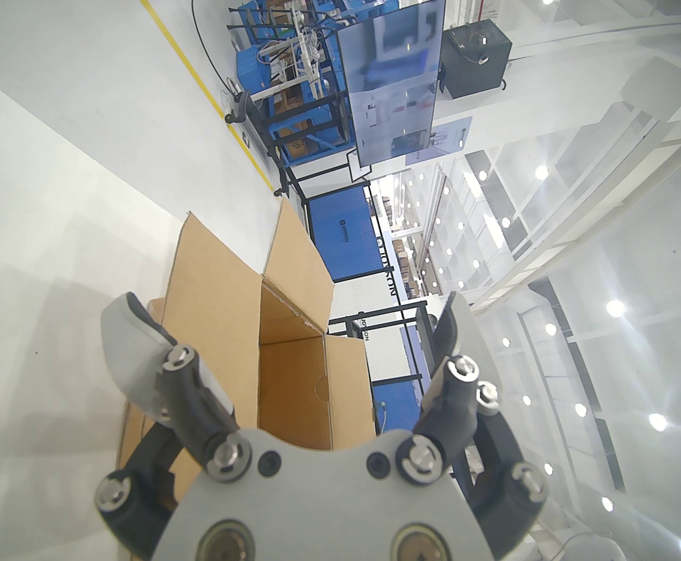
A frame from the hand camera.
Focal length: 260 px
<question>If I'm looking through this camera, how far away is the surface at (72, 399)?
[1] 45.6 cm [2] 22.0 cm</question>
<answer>2</answer>
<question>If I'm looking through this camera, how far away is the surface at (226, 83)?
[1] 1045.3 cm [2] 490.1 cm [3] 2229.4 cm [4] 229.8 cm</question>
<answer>4</answer>
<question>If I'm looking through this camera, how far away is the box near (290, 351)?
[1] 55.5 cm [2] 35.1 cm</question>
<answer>1</answer>
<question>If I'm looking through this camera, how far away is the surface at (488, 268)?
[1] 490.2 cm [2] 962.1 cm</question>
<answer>1</answer>
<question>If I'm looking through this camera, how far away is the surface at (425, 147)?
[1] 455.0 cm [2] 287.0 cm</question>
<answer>2</answer>
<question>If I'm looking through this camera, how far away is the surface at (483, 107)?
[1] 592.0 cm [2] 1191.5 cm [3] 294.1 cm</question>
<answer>3</answer>
